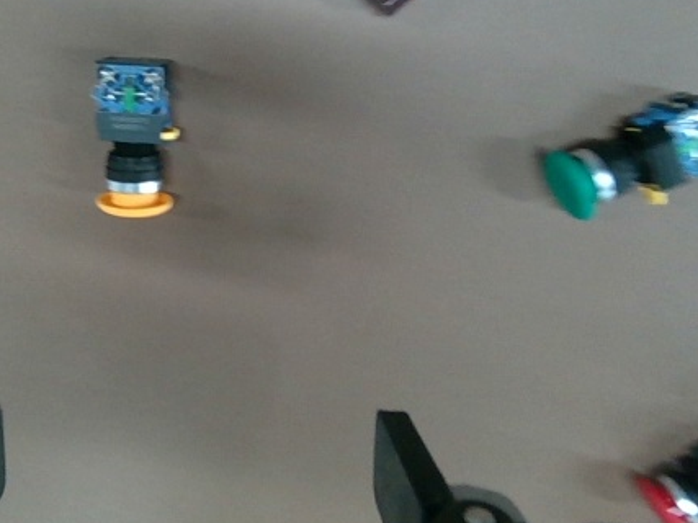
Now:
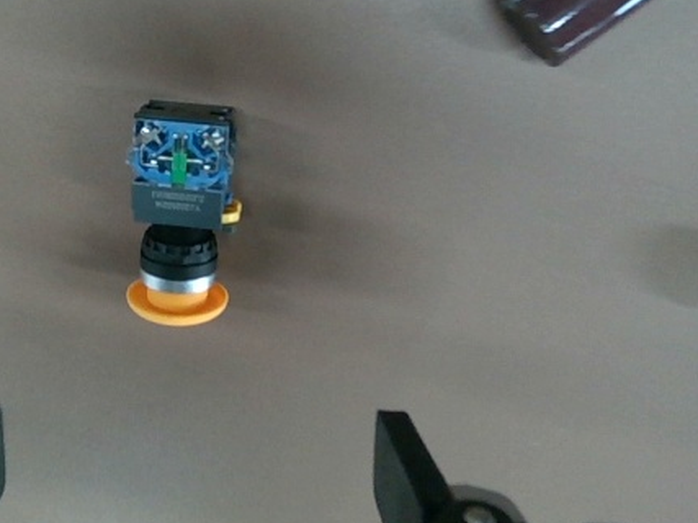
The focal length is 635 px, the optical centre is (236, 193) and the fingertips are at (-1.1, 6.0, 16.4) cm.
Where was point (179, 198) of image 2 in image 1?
[130, 121]
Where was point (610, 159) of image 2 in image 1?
[443, 86]
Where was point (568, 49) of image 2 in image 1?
[393, 3]
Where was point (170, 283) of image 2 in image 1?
[127, 186]
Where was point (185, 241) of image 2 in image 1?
[136, 154]
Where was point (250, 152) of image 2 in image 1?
[184, 93]
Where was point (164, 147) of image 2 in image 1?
[118, 85]
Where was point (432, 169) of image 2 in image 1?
[316, 99]
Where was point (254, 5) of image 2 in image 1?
out of view
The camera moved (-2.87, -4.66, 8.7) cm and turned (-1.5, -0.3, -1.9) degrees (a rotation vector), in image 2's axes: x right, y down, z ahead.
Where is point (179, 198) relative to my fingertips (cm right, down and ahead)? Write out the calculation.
Same point in image 1: (130, 121)
Lens distortion: small
Without the rotation = (130, 121) rotated by (1.5, 0.3, 1.9) degrees = (136, 101)
Disparity in y = 101 - 198 = -97 px
Pixels from centre = 101 - 193 = -92 px
Depth = (focal length * move down - pixels from centre * move ahead) / disparity = (635 * (-4.66) - (-92) * 8.7) / (-97) = (-2959.1 - (-800.4)) / (-97) = -2158.7 / (-97) = 22.3 cm
Right of the camera = (x - centre x) * depth / focal length = (179 - 236) * 22.3 / 635 = -2.0 cm
Down from the camera = (y - centre y) * depth / focal length = (198 - 193) * 22.3 / 635 = 0.2 cm
Offset = (right, down, depth) - fingertips = (-2.0, 0.2, 22.3) - (-1.1, 6.0, 16.4) = (-0.9, -5.8, 5.9) cm
Between the fingers? no
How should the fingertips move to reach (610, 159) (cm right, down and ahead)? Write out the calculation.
Same point in image 1: (443, 86)
Lens distortion: small
Without the rotation = (443, 86) rotated by (1.5, 0.3, 1.9) degrees = (451, 76)
Disparity in x = 451 - 610 = -159 px
Pixels from centre = 451 - 236 = 215 px
Depth = (focal length * move right - pixels from centre * move ahead) / disparity = (635 * (-2.87) - 215 * 8.7) / (-159) = (-1822.45 - 1870.5) / (-159) = -3692.95 / (-159) = 23.2 cm
Right of the camera = (x - centre x) * depth / focal length = (610 - 236) * 23.2 / 635 = 13.7 cm
Down from the camera = (y - centre y) * depth / focal length = (159 - 193) * 23.2 / 635 = -1.2 cm
Offset = (right, down, depth) - fingertips = (13.7, -1.2, 23.2) - (-1.1, 6.0, 16.4) = (14.8, -7.2, 6.8) cm
Between the fingers? no
